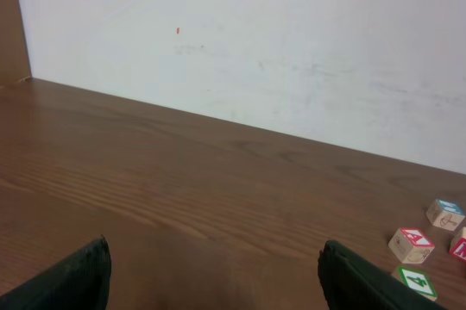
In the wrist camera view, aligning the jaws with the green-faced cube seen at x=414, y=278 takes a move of 200 millimetres right and 162 millimetres down.
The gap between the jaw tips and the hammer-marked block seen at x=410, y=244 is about 331 millimetres.
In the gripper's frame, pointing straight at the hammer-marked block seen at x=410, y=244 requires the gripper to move down.
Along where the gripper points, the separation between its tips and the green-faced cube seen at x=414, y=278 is 125 millimetres.
